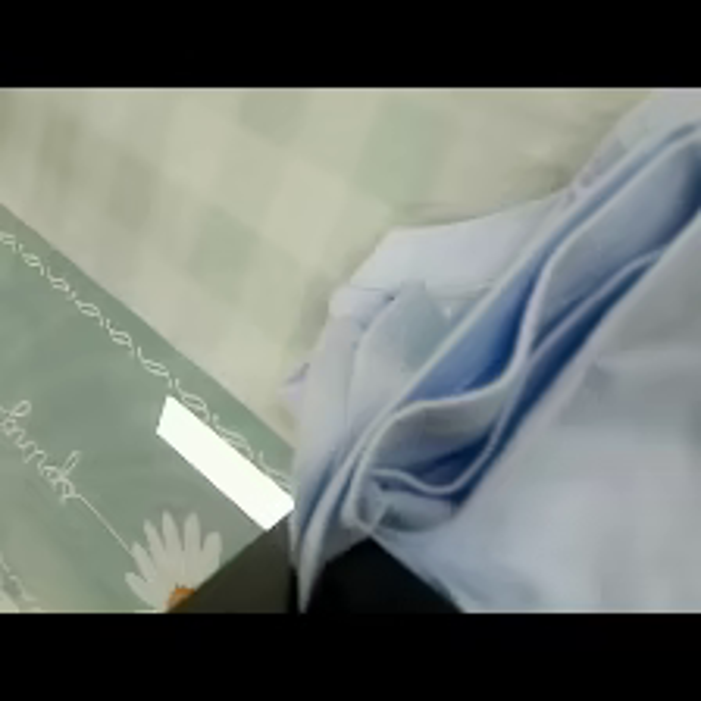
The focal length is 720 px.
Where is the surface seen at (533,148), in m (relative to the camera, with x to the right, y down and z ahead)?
(0.080, -0.085, 0.252)

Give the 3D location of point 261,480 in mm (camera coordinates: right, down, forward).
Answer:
(-22, 45, 358)

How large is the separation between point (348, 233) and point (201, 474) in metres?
0.16

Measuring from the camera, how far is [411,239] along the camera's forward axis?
0.935ft

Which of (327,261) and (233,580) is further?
(327,261)

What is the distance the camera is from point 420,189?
28.3 cm

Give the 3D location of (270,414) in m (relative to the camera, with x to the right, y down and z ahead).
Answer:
(-0.016, 0.012, 0.349)

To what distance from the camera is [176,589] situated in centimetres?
41.0

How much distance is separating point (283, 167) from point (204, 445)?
0.15 m

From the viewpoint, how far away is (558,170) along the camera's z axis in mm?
248

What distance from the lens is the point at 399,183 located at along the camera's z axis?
0.29 meters

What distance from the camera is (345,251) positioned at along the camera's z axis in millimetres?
309

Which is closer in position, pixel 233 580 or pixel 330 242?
pixel 233 580

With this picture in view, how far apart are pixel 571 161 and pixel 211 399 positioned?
209 millimetres

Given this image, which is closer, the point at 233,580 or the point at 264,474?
the point at 233,580

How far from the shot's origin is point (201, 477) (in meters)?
0.39

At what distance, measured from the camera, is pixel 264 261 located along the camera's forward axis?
0.34 m

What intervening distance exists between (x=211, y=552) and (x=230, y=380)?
9.6 cm

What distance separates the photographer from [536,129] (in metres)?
0.25

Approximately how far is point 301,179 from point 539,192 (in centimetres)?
11.1

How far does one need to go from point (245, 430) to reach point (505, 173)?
175 mm
